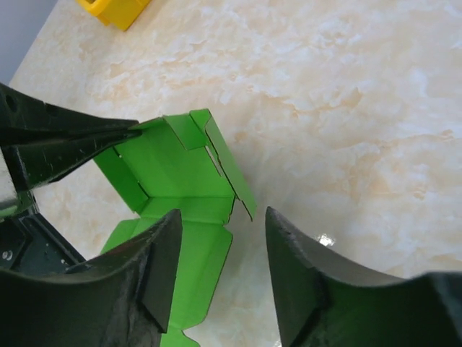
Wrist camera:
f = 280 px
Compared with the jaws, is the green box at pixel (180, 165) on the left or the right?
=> left
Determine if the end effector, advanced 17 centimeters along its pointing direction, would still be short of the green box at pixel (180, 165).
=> no
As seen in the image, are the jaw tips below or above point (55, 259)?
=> above
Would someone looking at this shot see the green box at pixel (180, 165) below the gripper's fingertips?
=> no
